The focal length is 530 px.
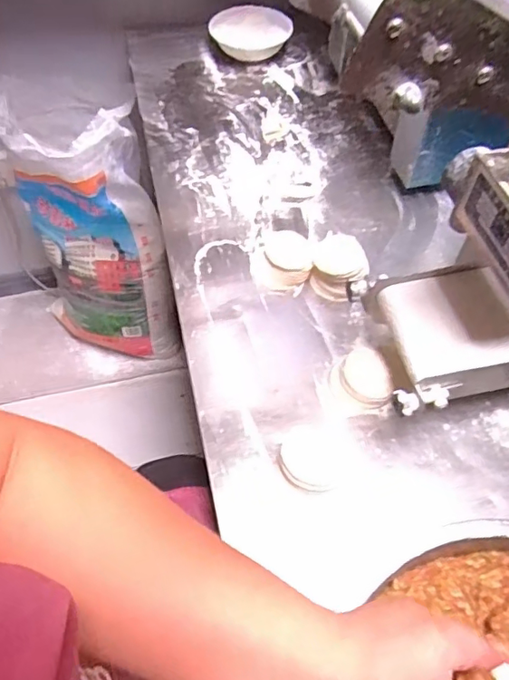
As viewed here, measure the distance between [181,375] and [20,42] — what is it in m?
0.912

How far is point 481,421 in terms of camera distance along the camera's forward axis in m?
0.654

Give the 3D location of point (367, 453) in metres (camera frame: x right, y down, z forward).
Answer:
(0.133, 0.134, 0.629)

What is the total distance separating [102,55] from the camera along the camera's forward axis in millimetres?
1196

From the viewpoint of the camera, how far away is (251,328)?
73.1 cm

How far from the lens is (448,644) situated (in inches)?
10.80

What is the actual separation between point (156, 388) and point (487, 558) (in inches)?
48.60

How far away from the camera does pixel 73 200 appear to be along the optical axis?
1.194 meters

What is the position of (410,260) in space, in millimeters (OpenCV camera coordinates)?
(238, -121, 809)

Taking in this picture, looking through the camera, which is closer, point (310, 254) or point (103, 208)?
point (310, 254)

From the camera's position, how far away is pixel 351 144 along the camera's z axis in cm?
96.0

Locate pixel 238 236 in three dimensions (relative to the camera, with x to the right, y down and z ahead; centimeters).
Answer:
(-2.4, -16.0, 82.0)

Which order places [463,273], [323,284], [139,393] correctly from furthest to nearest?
1. [139,393]
2. [323,284]
3. [463,273]

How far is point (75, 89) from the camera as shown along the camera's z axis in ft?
4.066

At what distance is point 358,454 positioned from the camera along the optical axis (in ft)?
2.055

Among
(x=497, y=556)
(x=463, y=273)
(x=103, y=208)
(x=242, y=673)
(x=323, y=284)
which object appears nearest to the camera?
(x=242, y=673)

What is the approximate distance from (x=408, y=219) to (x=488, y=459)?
1.307ft

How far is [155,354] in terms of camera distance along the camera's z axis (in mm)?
1572

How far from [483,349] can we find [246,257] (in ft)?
1.208

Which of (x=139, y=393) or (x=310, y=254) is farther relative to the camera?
(x=139, y=393)

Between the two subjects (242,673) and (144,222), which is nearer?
(242,673)

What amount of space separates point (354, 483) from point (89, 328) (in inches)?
43.98

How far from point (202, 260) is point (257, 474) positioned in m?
0.338
